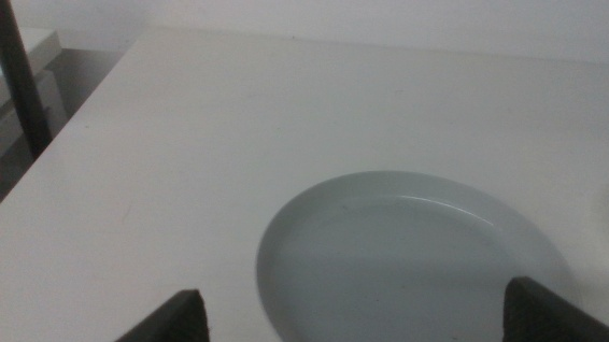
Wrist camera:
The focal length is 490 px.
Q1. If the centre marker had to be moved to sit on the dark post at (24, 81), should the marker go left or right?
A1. Left.

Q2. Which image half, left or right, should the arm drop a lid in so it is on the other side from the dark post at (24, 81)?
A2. Right.

